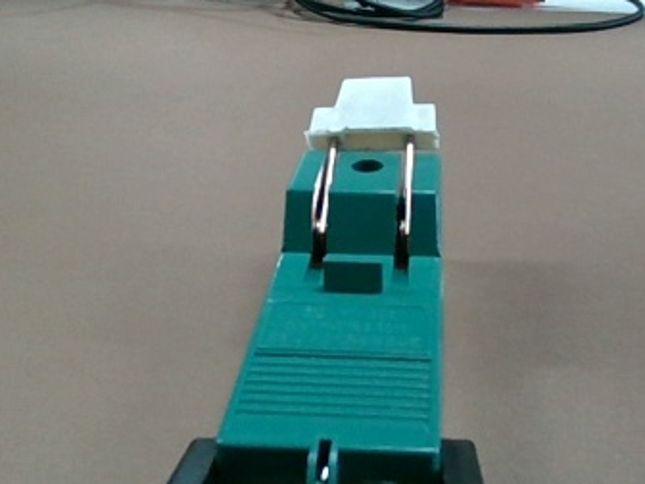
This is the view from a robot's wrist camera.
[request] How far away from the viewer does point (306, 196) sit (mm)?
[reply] approx. 197 mm
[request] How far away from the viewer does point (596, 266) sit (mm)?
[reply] approx. 248 mm
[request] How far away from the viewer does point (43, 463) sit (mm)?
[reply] approx. 182 mm
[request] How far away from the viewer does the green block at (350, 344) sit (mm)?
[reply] approx. 166 mm
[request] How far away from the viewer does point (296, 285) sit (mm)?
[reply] approx. 187 mm
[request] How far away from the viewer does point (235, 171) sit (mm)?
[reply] approx. 326 mm
